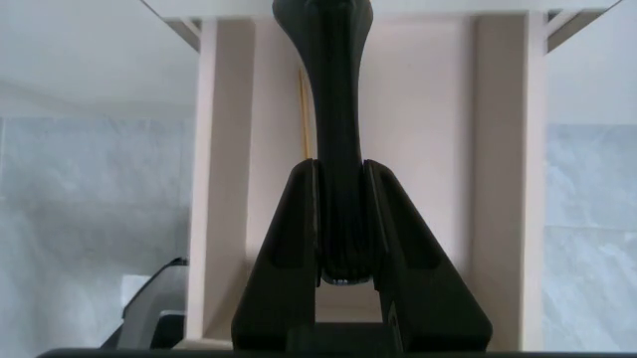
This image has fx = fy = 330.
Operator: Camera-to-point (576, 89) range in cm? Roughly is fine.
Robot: 48 centimeters.
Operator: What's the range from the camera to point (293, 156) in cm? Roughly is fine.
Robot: 49 centimeters.
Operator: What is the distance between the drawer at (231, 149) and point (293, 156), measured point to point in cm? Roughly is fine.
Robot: 11 centimeters.
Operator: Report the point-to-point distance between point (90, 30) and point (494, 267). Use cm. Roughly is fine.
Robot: 51 centimeters.
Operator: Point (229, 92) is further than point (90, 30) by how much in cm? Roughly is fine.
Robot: 8 centimeters.
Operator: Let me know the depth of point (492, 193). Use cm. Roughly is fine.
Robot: 40 centimeters.
